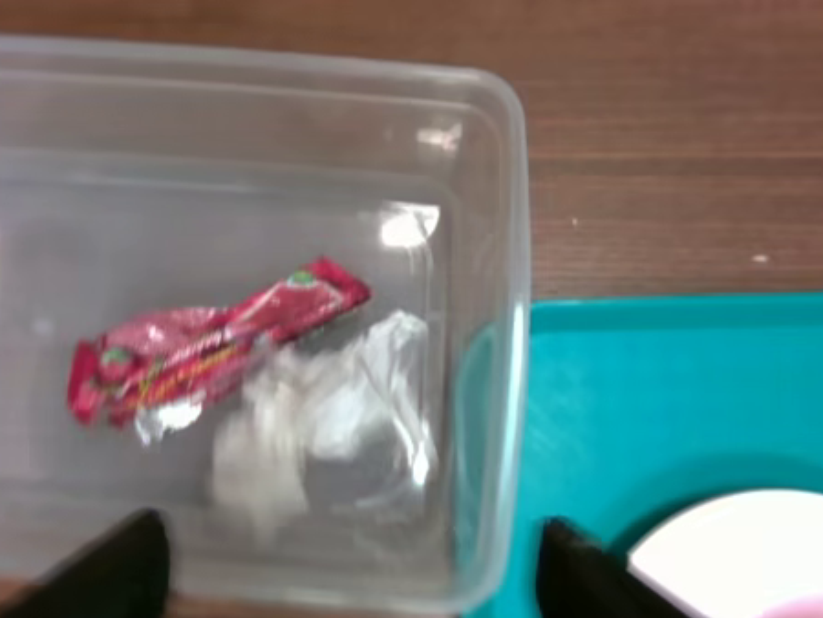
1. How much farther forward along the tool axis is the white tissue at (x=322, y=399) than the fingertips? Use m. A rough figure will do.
0.15
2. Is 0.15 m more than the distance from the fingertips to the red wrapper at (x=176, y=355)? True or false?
False.
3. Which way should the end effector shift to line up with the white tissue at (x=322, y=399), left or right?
left
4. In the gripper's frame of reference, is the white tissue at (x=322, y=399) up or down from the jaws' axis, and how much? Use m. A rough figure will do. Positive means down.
0.07
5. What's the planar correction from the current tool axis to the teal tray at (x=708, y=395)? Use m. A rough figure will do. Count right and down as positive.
[0.17, 0.08]
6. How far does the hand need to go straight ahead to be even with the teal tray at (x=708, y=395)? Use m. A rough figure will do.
0.18
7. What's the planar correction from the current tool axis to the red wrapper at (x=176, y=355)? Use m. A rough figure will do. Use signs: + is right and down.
[-0.08, 0.05]
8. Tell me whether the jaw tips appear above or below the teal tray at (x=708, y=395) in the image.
Below.
